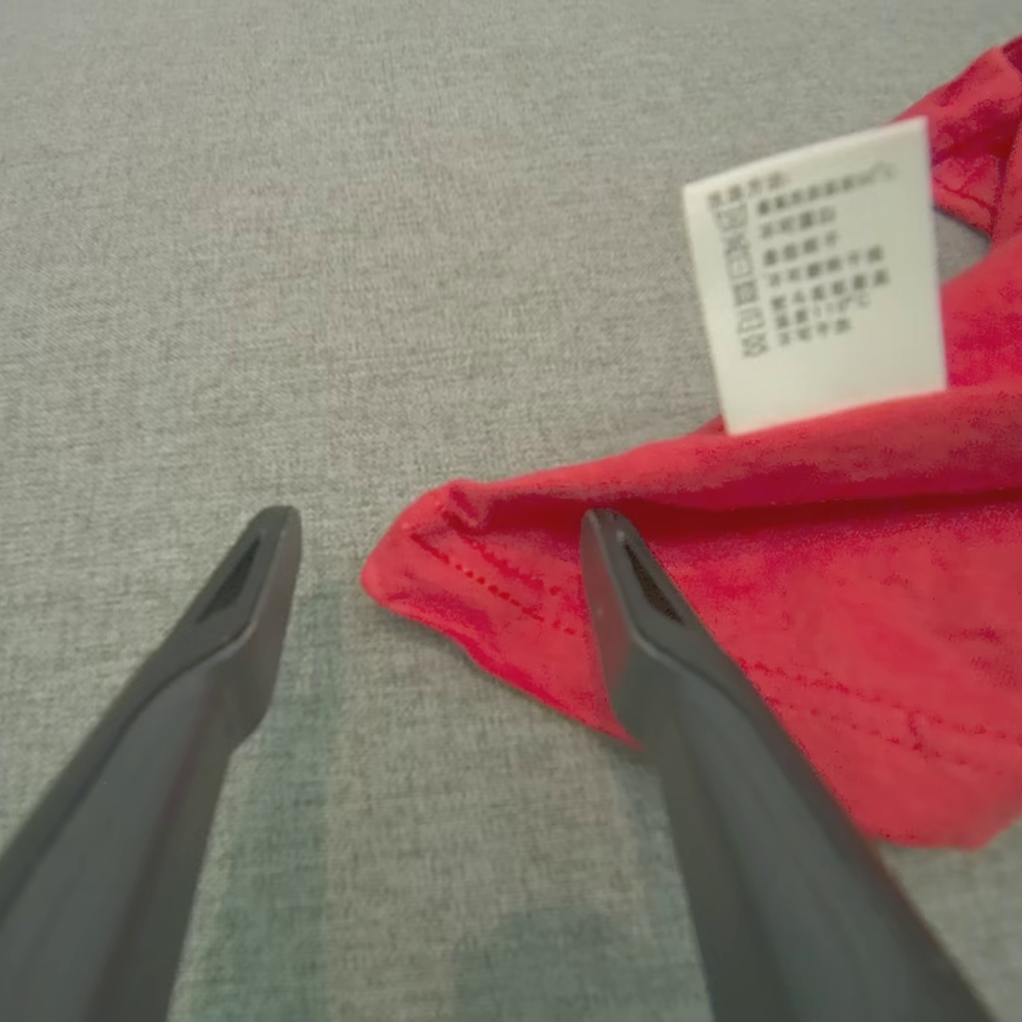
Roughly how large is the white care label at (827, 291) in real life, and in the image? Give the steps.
Physical size ≈ 3.2 cm
Edges: (799, 149), (851, 406)
Apparent size = √((851 − 799)² + (406 − 149)²) = 262 px
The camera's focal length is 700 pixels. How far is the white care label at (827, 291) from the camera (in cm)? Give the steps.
Depth = focal length × physical size ÷ apparent size = 700 × 3.2 ÷ 262 = 8.5 cm
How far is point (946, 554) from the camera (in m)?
0.098
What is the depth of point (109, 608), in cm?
12.1
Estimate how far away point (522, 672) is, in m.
0.108
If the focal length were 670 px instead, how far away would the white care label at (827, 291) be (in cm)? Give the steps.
Depth = focal length × physical size ÷ apparent size = 670 × 3.2 ÷ 262 = 8.2 cm
